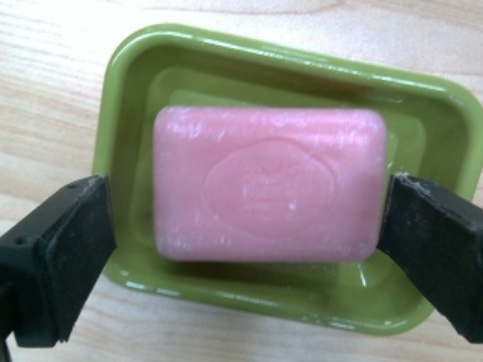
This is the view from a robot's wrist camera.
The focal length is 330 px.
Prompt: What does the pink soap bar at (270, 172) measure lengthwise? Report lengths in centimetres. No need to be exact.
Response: 6 centimetres

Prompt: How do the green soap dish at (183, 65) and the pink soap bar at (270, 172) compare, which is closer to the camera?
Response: The pink soap bar

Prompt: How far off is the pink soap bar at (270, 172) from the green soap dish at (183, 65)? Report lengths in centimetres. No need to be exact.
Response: 5 centimetres

